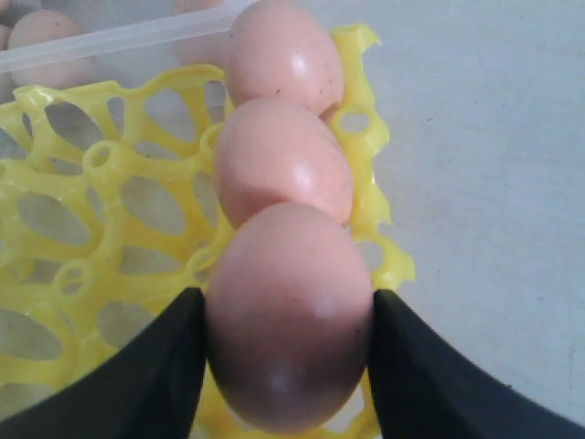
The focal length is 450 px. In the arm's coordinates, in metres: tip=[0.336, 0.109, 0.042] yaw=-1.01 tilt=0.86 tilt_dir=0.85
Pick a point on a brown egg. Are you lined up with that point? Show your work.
Brown egg: at (288, 303)
Where the gripper would land if it went straight down: (289, 320)
Gap right in the picture ≈ 0.009 m
Gap up in the picture ≈ -0.003 m
Picture right, in the arm's axes = (cos(yaw), sin(yaw)) = (cos(-1.01), sin(-1.01)) = (0.532, -0.847)
Picture up, in the arm's axes = (-sin(yaw), cos(yaw)) = (0.847, 0.532)
Move = gap right × picture right + gap up × picture up = 0.009 × (0.532, -0.847) + (-0.003) × (0.847, 0.532) = (0.002, -0.009) m
New position = tip + move = (0.336, 0.109) + (0.002, -0.009) = (0.338, 0.100) m
Distance to move = √(0.002² + (-0.009)²) = 0.009 m
Lined up (within 0.02 m)? 0.009 < 0.02, so yes
